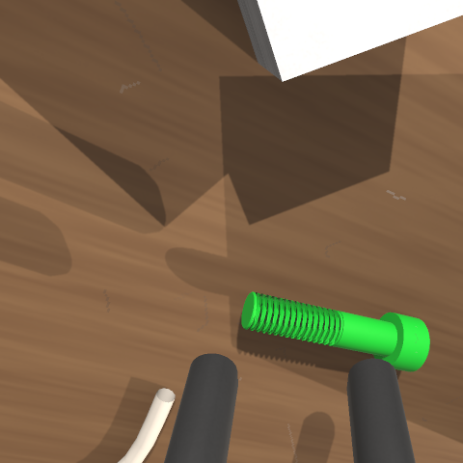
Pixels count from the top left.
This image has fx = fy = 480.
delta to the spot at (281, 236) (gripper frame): Left by 0.2 inches, up by 1.0 inches, forward by 1.3 inches
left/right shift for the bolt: Right by 0.6 inches
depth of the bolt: 5.9 inches
